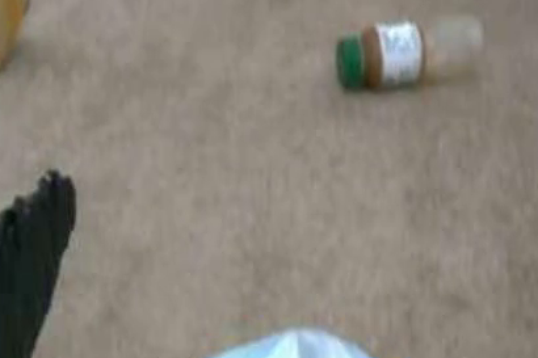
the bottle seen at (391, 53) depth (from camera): 68.7 centimetres
